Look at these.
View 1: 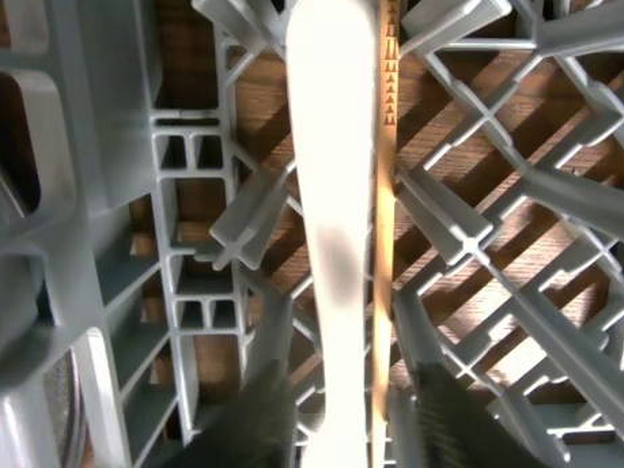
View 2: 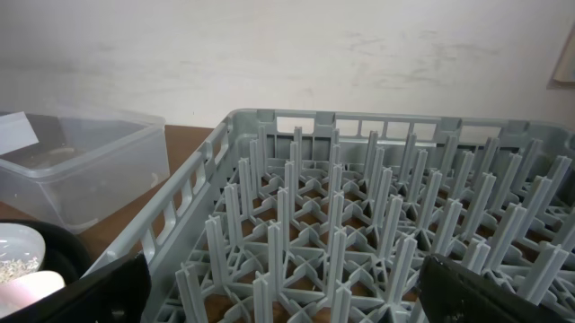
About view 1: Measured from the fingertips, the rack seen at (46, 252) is 8.3 cm away.
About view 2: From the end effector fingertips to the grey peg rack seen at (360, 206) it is 30.9 cm.
